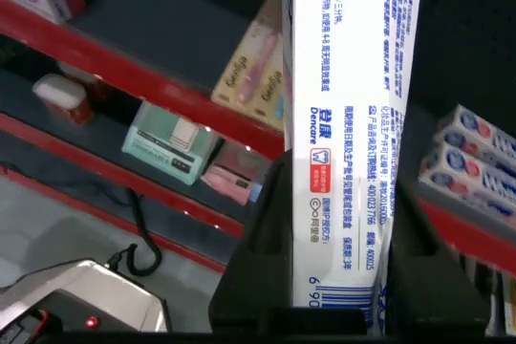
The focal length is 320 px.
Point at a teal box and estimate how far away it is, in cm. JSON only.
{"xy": [168, 142], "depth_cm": 68.8}
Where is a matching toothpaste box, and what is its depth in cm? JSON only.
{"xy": [455, 173], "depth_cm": 34.8}
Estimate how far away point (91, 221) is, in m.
1.053
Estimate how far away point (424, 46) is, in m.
0.487
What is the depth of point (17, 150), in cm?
99.3
